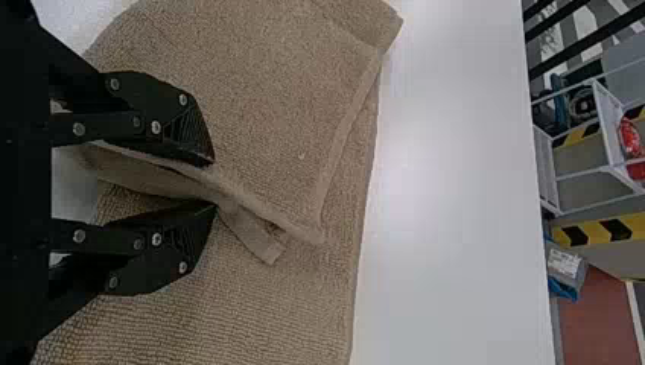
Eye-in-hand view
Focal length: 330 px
Comparing how far the surface at 385,253 and the surface at 551,117 are from the camera, the nearer is the surface at 385,253.
Relative to the camera, the surface at 543,168 sits at a depth of 200.6 centimeters.
Between the surface at 586,193 and the surface at 238,199, the one that comes first in depth is the surface at 238,199.
